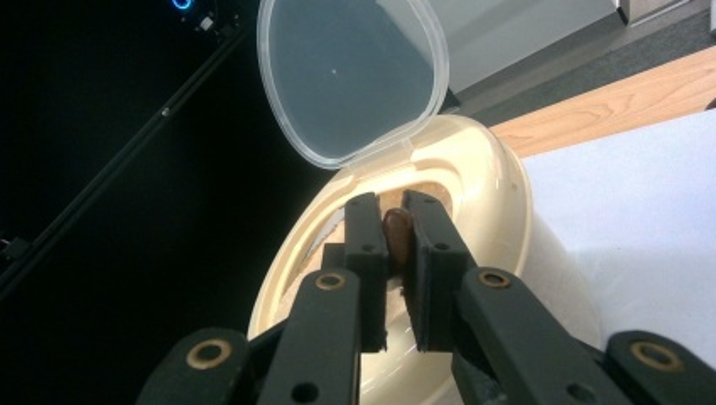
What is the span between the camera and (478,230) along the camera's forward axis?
0.482 feet

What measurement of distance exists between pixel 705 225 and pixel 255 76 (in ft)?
4.510

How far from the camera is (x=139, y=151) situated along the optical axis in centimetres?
108.7

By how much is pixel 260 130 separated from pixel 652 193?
125.5 cm

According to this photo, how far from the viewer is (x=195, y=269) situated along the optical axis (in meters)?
1.155

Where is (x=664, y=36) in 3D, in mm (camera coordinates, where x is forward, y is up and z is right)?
(1241, 564, 1046)

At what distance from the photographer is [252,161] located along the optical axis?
1316 mm

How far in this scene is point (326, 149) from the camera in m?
0.286

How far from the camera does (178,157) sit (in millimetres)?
1158

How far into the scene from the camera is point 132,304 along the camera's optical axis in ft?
3.404

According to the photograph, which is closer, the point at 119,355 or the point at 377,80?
the point at 377,80

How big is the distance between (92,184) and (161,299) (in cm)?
37.8

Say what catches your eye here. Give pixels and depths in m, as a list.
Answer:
- spoon handle (397,232): 0.095 m
- container (497,191): 0.155 m

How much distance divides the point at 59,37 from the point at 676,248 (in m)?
1.382

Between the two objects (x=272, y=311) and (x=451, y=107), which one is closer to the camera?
(x=272, y=311)

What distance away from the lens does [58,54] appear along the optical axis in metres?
1.007

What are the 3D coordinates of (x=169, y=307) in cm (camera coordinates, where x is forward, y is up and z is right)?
(109.9, -32.0, -56.5)

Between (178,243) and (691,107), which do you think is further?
(178,243)
